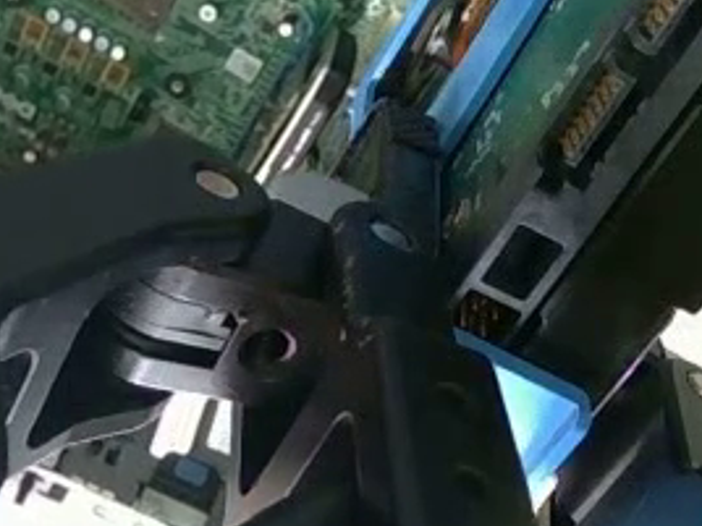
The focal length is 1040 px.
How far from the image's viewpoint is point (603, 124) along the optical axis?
0.111 metres

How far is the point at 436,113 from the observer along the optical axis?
0.509 feet

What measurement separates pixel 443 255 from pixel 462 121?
2.7 cm

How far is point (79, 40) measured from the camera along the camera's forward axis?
0.437 m

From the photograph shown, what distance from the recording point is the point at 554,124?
11.3cm

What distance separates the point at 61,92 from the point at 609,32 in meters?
0.379

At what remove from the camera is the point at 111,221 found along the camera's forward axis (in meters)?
0.098

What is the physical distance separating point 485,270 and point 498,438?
35mm

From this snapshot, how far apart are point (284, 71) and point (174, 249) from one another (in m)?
0.348

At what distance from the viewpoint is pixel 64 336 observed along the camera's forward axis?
9.8 cm

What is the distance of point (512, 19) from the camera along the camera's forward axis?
0.452 feet

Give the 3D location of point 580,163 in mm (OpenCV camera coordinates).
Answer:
(25, -11, 113)

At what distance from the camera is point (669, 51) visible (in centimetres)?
10.6

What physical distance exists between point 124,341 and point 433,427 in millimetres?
38

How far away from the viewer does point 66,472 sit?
367 millimetres

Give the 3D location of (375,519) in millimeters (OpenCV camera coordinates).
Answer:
(2, 19, 78)

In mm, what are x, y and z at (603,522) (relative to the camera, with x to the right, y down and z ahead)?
(29, 30, 119)

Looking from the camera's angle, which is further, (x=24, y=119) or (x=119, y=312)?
(x=24, y=119)

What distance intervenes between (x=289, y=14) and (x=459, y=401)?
35.8 centimetres

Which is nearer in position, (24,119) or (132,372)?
(132,372)

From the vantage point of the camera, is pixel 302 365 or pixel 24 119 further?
pixel 24 119
